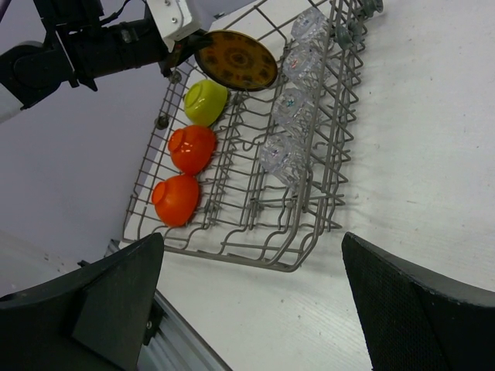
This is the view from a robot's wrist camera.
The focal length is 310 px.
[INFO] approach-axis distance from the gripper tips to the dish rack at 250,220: 18 cm
